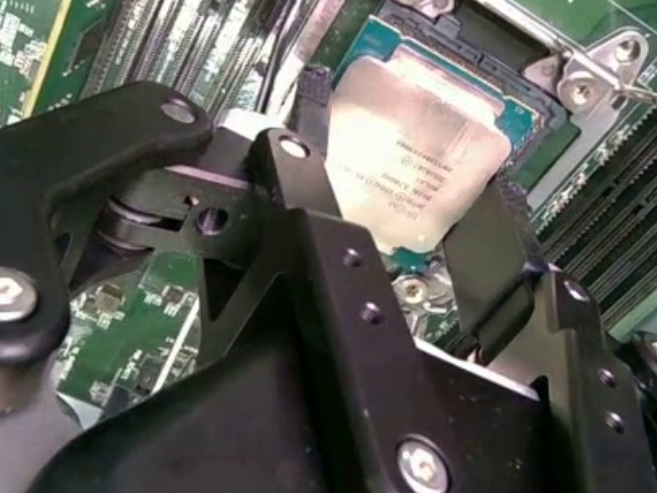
I'd like the distance from the camera to the cpu located at column 411, row 134. Use cm. Just the number.
14.2
Estimate depth: the open socket located at column 484, row 37. Use cm. Just the number.
14.2
Am I right that the point at column 418, row 202 is closer to the camera than the point at column 610, row 301, or not?
yes
what is distance of the point at column 38, row 33 to the camera
Use cm. Just the number.
15.0
the depth at the point at column 462, row 387? Use cm. Just the number.
8.5
Checking: how far is the point at column 622, row 84 from my camera right now? Use cm. Just the number.
14.1
the depth at the point at column 542, row 440? Use cm. Just the number.
8.4
